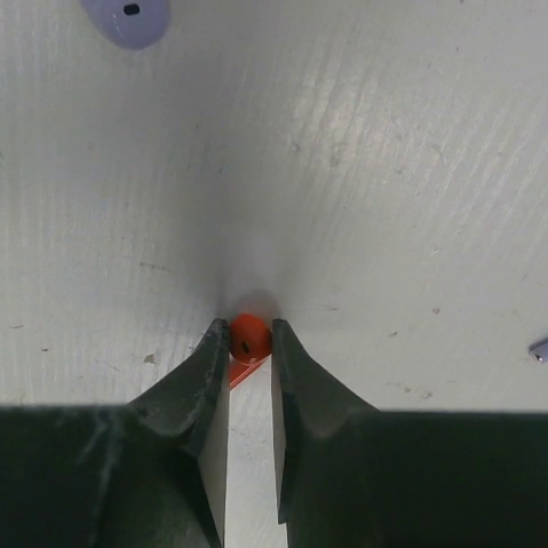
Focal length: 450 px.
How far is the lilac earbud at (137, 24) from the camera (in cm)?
10.5
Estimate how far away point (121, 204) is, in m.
0.13
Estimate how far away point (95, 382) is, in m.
0.16
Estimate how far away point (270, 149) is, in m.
0.12
